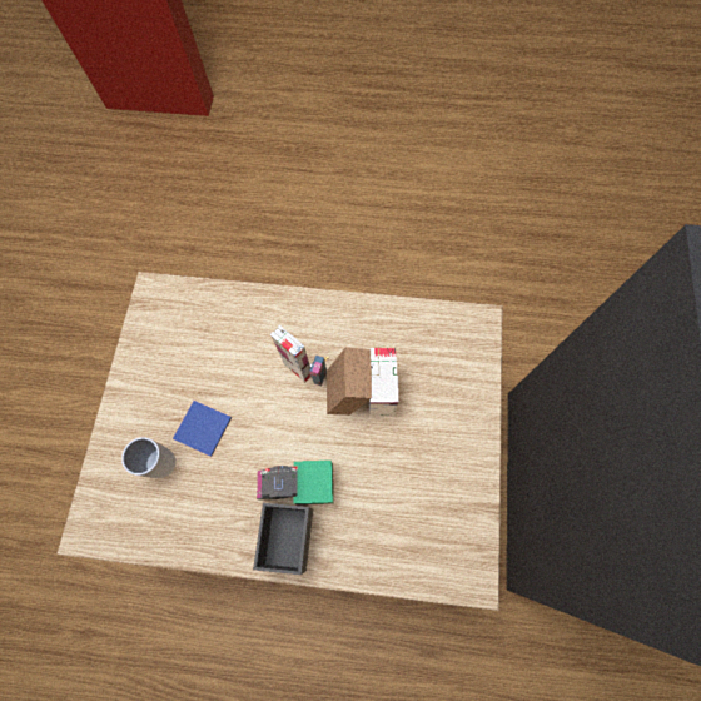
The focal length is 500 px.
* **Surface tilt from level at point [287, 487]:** 37 degrees
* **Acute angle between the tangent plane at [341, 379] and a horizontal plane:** 71 degrees
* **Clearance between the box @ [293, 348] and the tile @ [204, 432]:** 13.3 cm
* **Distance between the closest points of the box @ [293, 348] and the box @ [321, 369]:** 0.8 cm
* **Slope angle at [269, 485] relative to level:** 53 degrees
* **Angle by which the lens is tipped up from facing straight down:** 20 degrees
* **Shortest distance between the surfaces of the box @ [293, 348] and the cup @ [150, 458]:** 24.4 cm
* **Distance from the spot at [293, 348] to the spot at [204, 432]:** 24.5 cm
